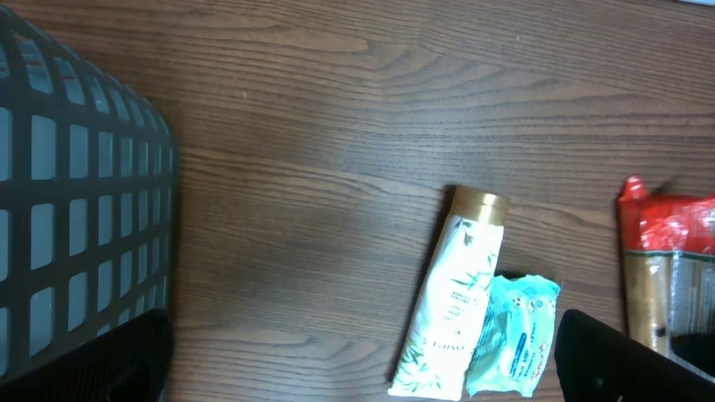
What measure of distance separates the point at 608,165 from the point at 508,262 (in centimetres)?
13.7

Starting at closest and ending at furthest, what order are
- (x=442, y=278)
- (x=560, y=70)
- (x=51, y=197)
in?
(x=51, y=197), (x=442, y=278), (x=560, y=70)

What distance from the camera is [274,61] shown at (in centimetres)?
32.7

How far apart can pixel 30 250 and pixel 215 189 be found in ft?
0.625

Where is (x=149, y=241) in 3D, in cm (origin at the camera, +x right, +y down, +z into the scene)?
(-15.7, 3.0, 26.9)

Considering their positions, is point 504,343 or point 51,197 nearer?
point 51,197

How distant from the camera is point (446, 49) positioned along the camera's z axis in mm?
335

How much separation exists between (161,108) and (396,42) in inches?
8.69

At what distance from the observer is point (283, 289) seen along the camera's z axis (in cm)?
34.5

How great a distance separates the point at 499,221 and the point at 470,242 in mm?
32

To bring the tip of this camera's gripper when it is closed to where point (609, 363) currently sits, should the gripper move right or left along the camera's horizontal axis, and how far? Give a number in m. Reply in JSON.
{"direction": "right", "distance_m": 0.049}

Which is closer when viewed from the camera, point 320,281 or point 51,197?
point 51,197

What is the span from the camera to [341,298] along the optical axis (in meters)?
0.349

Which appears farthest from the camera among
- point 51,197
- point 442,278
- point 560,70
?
point 560,70

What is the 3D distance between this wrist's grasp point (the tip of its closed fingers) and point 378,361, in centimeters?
28.9

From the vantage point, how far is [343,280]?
347 mm

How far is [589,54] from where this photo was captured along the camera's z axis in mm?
344

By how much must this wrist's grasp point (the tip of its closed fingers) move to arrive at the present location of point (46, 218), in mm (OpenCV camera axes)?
(-133, -27, 58)

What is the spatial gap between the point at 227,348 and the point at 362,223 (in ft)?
0.581

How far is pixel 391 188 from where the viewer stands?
343 mm

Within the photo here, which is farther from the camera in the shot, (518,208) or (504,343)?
(518,208)

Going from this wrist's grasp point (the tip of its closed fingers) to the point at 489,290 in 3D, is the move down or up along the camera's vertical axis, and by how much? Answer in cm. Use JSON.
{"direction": "down", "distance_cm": 4.5}

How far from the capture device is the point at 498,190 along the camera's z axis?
349mm

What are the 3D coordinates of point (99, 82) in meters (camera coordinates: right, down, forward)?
(-0.145, -0.067, 0.200)

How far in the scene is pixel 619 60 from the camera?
1.138 feet

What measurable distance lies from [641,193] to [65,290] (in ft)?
1.506

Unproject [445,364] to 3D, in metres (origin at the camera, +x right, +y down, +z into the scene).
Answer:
(0.079, 0.149, 0.332)
